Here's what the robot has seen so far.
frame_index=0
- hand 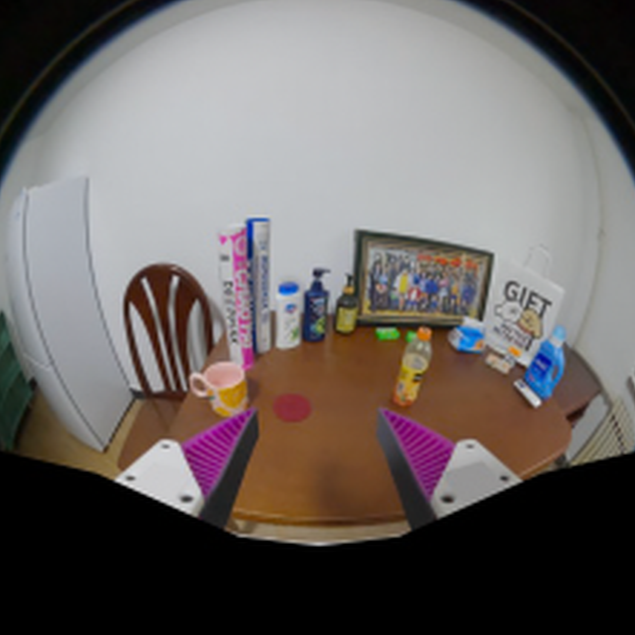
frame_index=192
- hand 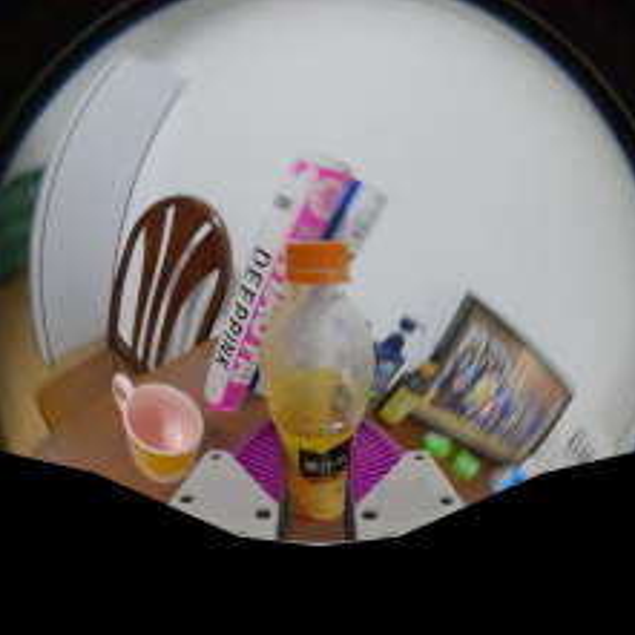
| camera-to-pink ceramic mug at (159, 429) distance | 26 cm |
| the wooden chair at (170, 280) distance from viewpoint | 64 cm |
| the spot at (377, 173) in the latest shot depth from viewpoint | 56 cm |
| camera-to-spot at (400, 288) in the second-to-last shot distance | 92 cm |
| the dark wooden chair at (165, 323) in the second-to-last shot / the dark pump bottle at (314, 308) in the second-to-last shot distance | 62 cm |
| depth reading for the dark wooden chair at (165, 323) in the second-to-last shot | 88 cm |
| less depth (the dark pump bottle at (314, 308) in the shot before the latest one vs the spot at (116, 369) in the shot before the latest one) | the dark pump bottle at (314, 308) in the shot before the latest one |
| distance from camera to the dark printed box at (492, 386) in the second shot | 55 cm |
